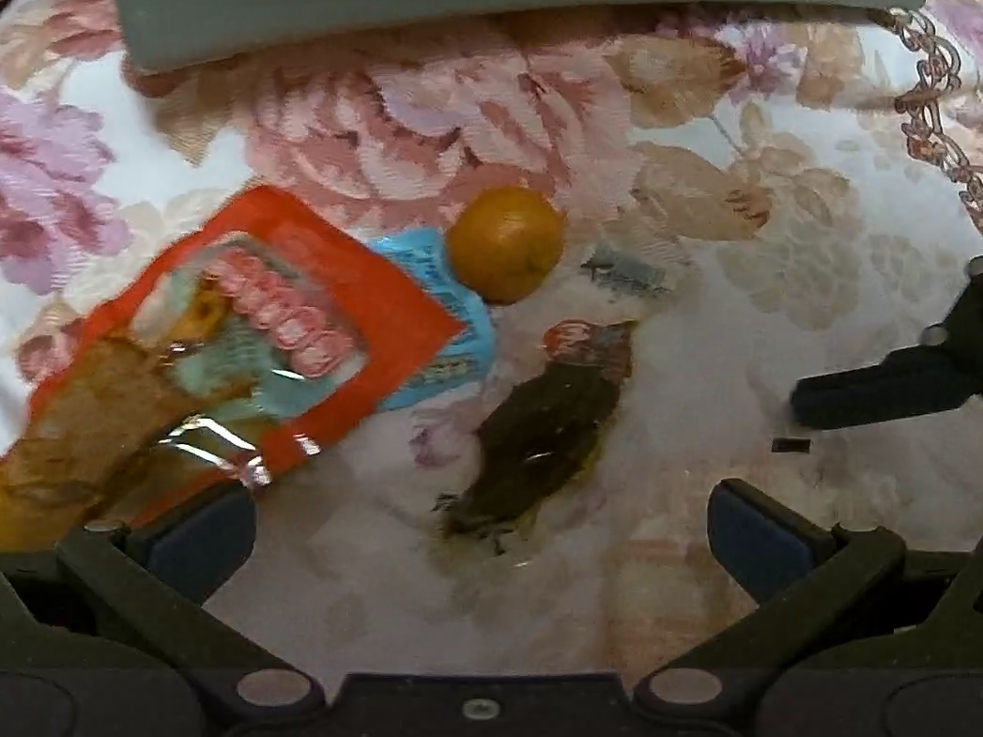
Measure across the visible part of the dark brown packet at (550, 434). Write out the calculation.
Physical span ≈ 2.9 cm
Opposite edges: (503, 400), (588, 461)
Span in pixels = √((588 − 503)² + (461 − 400)²) = 105 px
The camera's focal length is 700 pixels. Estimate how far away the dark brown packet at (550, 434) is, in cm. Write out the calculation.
Depth = focal length × physical span / span in pixels = 700 × 2.9 / 105 = 19.3 cm
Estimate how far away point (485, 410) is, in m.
0.195
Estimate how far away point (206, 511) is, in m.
0.114
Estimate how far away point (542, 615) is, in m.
0.153
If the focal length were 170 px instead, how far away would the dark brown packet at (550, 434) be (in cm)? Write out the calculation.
Depth = focal length × physical span / span in pixels = 170 × 2.9 / 105 = 4.7 cm
